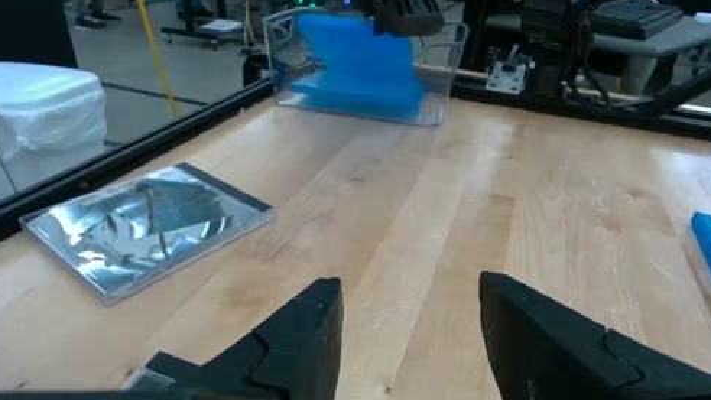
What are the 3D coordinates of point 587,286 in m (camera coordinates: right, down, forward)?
(0.166, 0.062, 0.328)

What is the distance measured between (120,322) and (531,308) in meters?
0.255

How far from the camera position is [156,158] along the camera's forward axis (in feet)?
1.549

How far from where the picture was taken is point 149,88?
309.9cm

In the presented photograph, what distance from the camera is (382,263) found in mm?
339

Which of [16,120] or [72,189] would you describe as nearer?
[72,189]

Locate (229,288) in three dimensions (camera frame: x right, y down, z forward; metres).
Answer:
(-0.082, 0.057, 0.306)

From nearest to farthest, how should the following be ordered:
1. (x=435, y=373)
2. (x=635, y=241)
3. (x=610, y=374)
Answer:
1. (x=610, y=374)
2. (x=435, y=373)
3. (x=635, y=241)

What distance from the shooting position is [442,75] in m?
0.566

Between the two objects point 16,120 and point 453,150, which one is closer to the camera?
point 453,150

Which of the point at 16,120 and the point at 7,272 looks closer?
the point at 7,272

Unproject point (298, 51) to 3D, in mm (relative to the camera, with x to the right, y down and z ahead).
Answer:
(-69, -180, 570)

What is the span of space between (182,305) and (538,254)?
260mm

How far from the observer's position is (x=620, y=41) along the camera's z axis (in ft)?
2.837

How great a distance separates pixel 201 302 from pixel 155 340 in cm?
3.8

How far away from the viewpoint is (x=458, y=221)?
0.397 m

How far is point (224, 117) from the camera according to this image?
575mm

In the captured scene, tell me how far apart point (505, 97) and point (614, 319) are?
1.491ft

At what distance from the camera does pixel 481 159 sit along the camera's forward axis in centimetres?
51.4

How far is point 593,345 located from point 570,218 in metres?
0.380

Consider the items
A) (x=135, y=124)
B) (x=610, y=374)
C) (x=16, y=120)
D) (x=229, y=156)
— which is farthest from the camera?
(x=135, y=124)

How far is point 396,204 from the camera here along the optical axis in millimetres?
420

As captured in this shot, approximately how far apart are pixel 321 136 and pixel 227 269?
0.846ft
